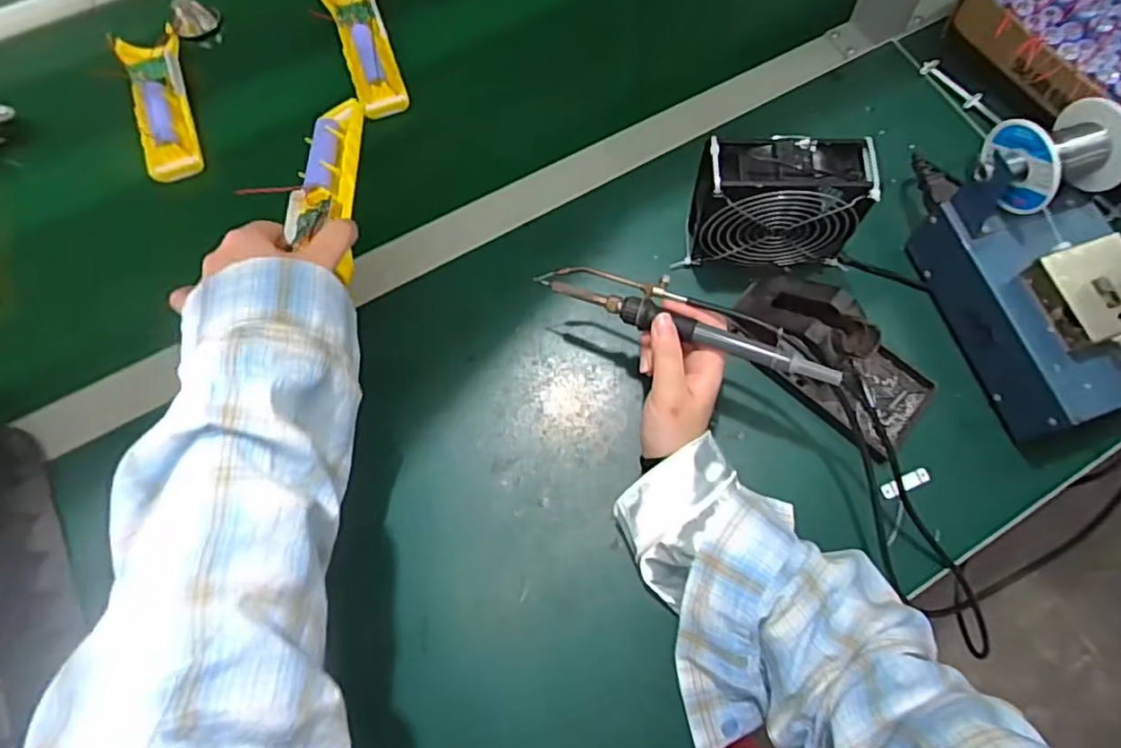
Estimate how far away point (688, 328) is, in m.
0.433
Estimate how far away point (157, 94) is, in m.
0.580
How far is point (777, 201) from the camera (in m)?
0.471
